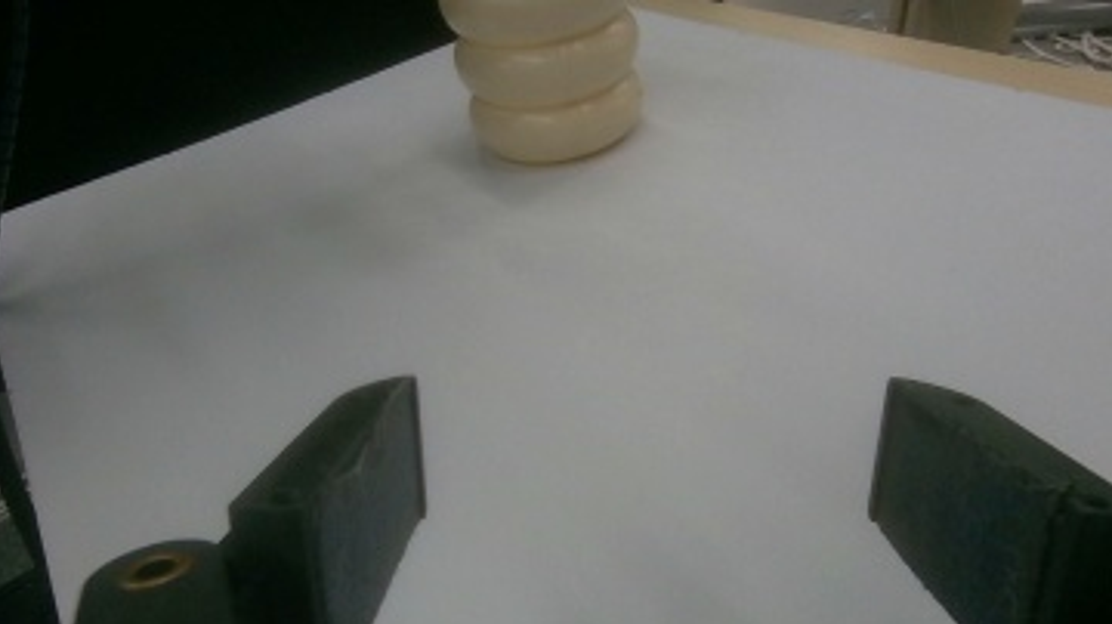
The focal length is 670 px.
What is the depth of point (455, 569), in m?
0.21
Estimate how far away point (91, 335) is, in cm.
31.9
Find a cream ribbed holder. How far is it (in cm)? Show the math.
Location: (545, 50)
Edge pixels: (464, 81), (637, 81)
Size in the image = 637 − 464 = 173 px
Actual size ≈ 9.5 cm
Depth = focal length × actual size ÷ size in the image = 670 × 9.5 ÷ 173 = 36.8 cm
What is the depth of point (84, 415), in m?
0.28
